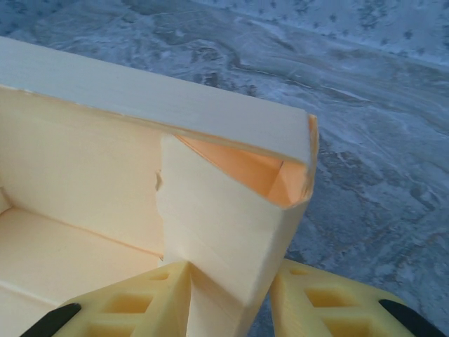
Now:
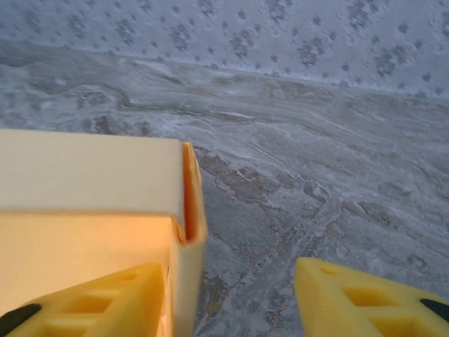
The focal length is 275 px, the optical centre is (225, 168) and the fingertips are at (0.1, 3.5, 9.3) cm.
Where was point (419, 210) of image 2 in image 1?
out of view
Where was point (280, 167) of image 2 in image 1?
[388, 160]
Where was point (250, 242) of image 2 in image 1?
[337, 228]
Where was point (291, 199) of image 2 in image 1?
[393, 197]
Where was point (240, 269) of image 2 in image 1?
[322, 252]
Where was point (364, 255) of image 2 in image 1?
out of view
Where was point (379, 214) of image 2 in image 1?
out of view
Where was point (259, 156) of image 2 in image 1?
[365, 144]
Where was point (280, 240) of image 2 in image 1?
[370, 236]
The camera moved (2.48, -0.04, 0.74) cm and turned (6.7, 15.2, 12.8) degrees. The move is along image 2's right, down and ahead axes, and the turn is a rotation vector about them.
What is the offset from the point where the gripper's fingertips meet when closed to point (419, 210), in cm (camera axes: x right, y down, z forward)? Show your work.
Same point in image 1: out of view, so can't triangulate
Depth: about 27.0 cm
Right of the camera: about 19.3 cm
Down from the camera: about 4.1 cm
Offset = (right, down, depth) - fingertips = (19.3, 4.1, 27.0) - (0.1, 3.5, 9.3) = (19.2, 0.6, 17.7) cm
Would the fingertips close on that exact spot? no
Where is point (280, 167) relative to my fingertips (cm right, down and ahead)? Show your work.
Same point in image 1: (388, 160)
Lens distortion: small
Without the rotation = (388, 160) rotated by (-6.7, -15.2, -12.8) degrees = (300, 167)
Parallax in x = 300 - 280 = 20 px
Pixels from centre = 300 - 225 = 75 px
Depth = (focal length * move right - pixels from centre * move ahead) / parallax = (275 * 2.48 - 75 * 0.74) / 20 = (682 - 55.5) / 20 = 626.5 / 20 = 31.3 cm
Right of the camera = (x - centre x) * depth / focal length = (280 - 225) * 31.3 / 275 = 6.3 cm
Down from the camera = (y - centre y) * depth / focal length = (167 - 168) * 31.3 / 275 = -0.1 cm
Offset = (right, down, depth) - fingertips = (6.3, -0.1, 31.3) - (0.1, 3.5, 9.3) = (6.2, -3.6, 22.0) cm
Would the fingertips close on that exact spot? no
